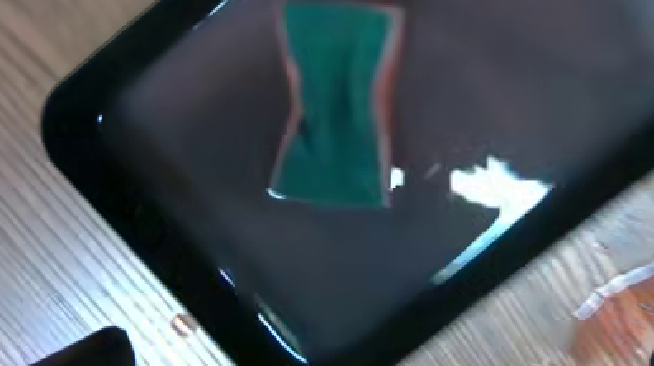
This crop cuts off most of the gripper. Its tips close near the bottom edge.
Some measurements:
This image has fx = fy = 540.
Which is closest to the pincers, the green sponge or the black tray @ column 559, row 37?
the green sponge
